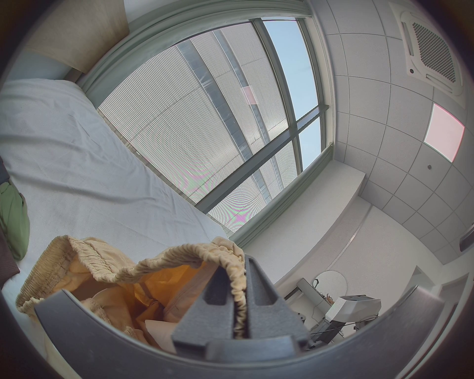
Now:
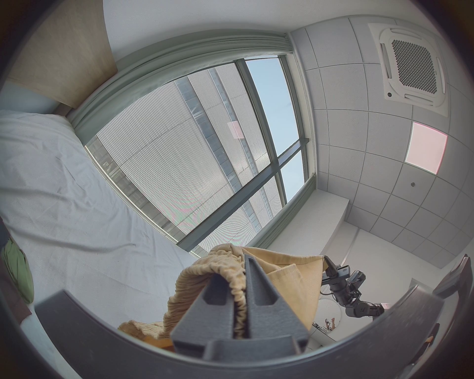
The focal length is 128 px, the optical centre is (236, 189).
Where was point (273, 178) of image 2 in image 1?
[290, 143]
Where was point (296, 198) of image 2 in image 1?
[311, 169]
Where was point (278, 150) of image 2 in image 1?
[297, 114]
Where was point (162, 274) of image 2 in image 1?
[182, 230]
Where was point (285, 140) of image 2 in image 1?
[304, 105]
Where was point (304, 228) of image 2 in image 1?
[318, 197]
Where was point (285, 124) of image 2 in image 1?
[304, 87]
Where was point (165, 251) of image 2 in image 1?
[183, 210]
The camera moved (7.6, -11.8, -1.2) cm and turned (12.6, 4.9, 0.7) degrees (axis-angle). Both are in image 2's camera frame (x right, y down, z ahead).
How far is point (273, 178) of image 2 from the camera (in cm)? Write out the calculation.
In image 1: (290, 143)
Lens distortion: small
With the camera's turn undone = (290, 143) rotated by (-12.6, -4.9, -0.7) degrees = (275, 173)
Parallax in y = 173 - 178 = -5 px, too small to triangulate
Depth by eye ≈ 192.8 cm
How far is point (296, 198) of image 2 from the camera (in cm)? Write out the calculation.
In image 1: (311, 169)
Lens distortion: too large to triangulate
Depth by eye ≈ 219.0 cm
